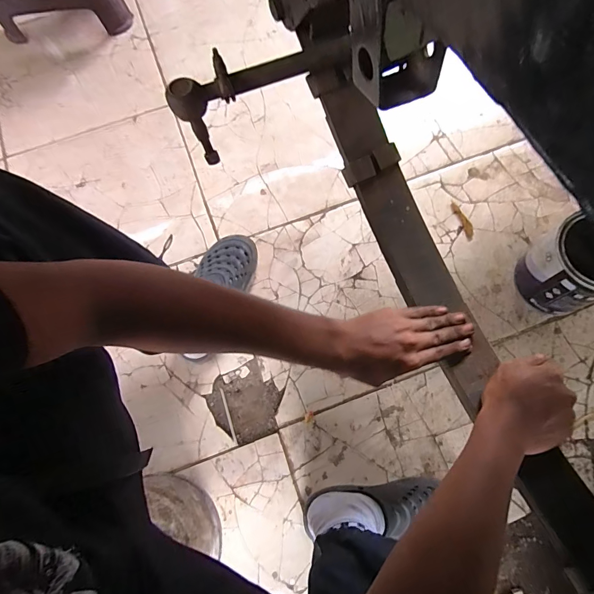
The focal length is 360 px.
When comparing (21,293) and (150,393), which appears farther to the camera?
(150,393)

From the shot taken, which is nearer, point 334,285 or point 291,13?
point 291,13

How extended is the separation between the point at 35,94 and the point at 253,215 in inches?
23.74

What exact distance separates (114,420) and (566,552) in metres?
0.529

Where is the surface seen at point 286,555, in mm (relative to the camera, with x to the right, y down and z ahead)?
(-16, 451, 613)

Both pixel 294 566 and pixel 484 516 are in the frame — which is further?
pixel 294 566

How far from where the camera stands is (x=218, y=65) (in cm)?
41.7

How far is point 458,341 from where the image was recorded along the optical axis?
44.0cm

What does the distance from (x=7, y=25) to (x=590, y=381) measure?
1.474 meters

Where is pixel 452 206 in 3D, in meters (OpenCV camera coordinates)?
(0.341, -0.196, 0.770)

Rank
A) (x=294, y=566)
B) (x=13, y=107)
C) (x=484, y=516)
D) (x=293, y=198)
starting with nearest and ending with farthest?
(x=484, y=516)
(x=294, y=566)
(x=293, y=198)
(x=13, y=107)

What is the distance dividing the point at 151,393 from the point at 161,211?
1.272 feet

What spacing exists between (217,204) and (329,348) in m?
0.547

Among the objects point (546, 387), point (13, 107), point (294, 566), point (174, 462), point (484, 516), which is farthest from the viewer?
point (13, 107)

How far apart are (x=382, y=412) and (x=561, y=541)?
33.7 centimetres

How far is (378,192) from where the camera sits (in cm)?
47.4

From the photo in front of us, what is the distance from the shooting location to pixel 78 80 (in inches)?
37.46

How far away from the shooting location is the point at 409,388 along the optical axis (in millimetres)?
674

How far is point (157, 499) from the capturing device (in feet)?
1.845

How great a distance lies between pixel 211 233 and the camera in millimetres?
822

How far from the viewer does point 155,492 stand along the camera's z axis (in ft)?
1.887

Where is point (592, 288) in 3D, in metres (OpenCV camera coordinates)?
(0.475, -0.014, 0.538)

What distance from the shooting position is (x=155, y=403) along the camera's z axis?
69.3 cm
